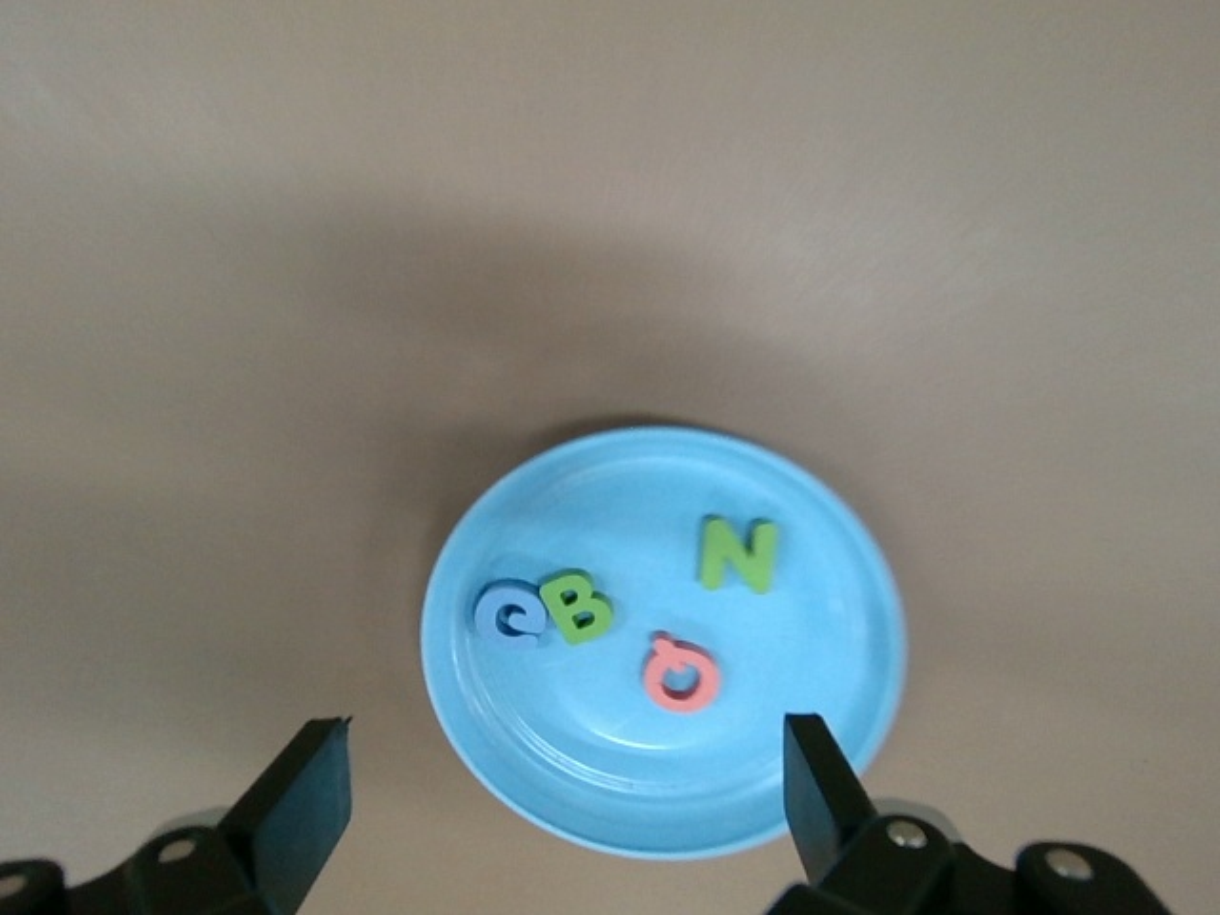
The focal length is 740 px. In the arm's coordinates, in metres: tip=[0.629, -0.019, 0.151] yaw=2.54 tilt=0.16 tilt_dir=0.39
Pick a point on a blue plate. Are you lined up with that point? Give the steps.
Blue plate: pixel (820, 649)
Going straight down, the gripper lands at: (616, 515)
Offset right in the image ~ 0.087 m
Offset up in the image ~ -0.058 m
Image right, in the arm's axes = (cos(yaw), sin(yaw)) = (cos(2.54), sin(2.54)) = (-0.824, 0.566)
Image up, in the arm's axes = (-sin(yaw), cos(yaw)) = (-0.566, -0.824)
Move = offset right * image right + offset up * image up = 0.087 * (-0.824, 0.566) + (-0.058) * (-0.566, -0.824) = (-0.039, 0.097) m
Target = tip + move = (0.629, -0.019) + (-0.039, 0.097) = (0.590, 0.078) m
Distance to move = sqrt((-0.039)**2 + 0.097**2) = 0.105 m
Lined up (within 0.02 m)? 0.105 >= 0.02, so no
